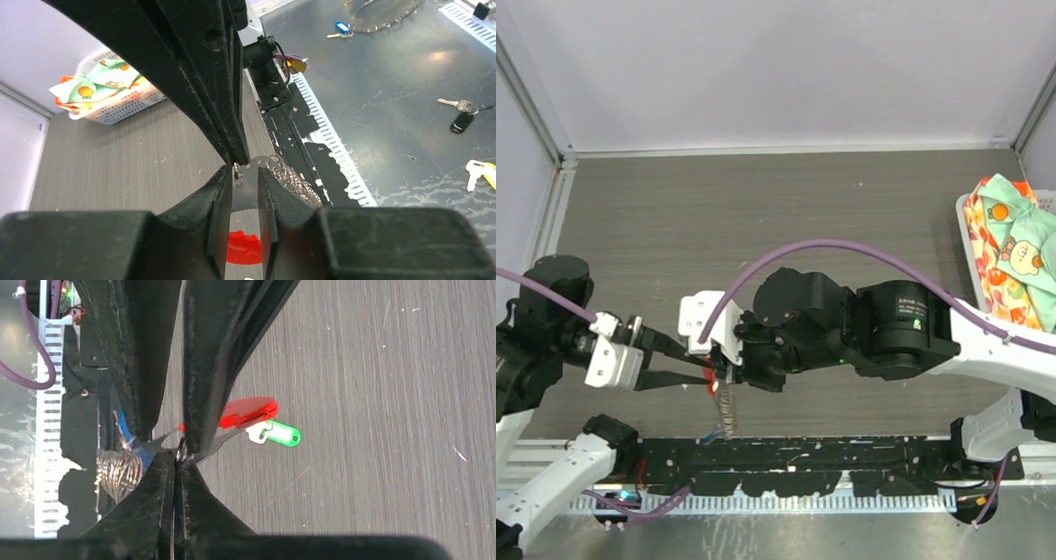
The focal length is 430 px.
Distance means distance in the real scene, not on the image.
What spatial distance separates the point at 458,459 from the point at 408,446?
0.066 metres

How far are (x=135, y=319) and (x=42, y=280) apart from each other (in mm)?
428

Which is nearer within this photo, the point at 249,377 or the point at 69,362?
the point at 69,362

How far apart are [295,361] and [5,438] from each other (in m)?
0.346

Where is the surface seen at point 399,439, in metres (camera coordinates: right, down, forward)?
(0.179, 0.023, 0.547)

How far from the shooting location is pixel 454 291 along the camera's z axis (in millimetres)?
587

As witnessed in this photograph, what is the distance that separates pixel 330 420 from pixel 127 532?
46.5cm

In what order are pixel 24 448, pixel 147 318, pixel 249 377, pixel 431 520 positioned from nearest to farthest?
1. pixel 147 318
2. pixel 24 448
3. pixel 249 377
4. pixel 431 520

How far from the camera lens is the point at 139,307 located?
0.116 m

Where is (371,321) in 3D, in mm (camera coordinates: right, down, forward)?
(149, -124, 555)

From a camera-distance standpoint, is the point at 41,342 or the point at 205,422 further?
the point at 41,342

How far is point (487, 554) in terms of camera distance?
1.829ft

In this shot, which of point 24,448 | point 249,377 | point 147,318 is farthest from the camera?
point 249,377

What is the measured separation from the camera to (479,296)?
594 mm

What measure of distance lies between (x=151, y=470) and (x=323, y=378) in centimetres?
43.3

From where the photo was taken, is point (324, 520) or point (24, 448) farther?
point (324, 520)

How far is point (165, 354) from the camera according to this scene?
0.143 metres

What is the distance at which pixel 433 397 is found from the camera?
1.847 ft

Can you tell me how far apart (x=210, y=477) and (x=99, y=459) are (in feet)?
0.417

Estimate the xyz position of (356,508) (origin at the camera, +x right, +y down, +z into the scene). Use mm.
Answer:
(123, 103, 525)

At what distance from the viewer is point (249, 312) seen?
0.122 m

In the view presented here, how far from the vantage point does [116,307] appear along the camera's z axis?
0.108 metres

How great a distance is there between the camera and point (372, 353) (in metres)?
0.551
